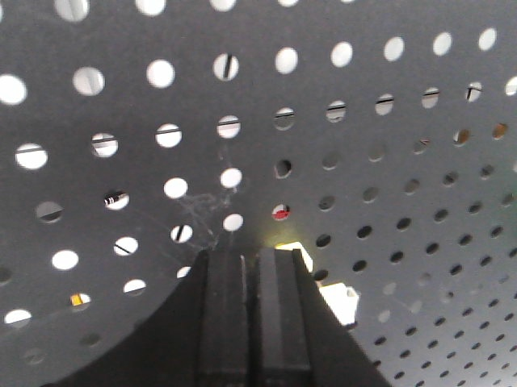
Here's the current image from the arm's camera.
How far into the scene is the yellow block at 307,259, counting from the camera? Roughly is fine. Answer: About 14 cm from the camera.
